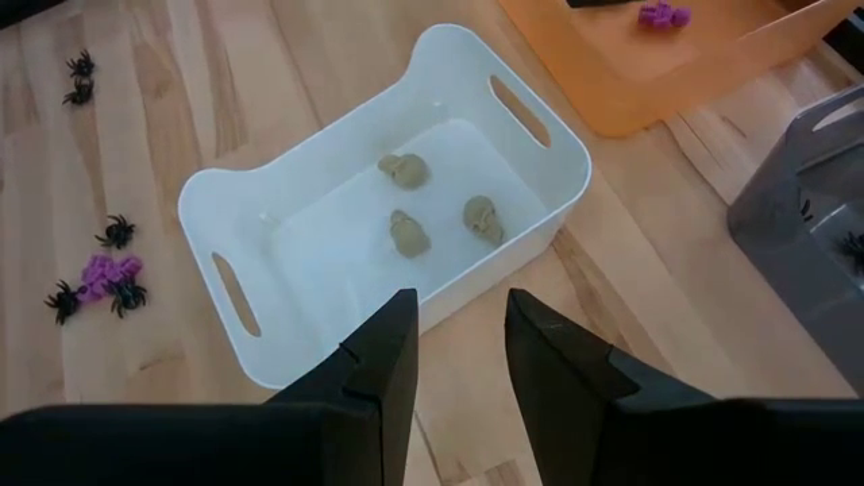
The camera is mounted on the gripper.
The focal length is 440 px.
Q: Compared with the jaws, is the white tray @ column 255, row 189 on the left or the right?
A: left
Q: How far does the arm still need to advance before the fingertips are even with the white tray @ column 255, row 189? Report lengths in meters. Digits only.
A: 0.174
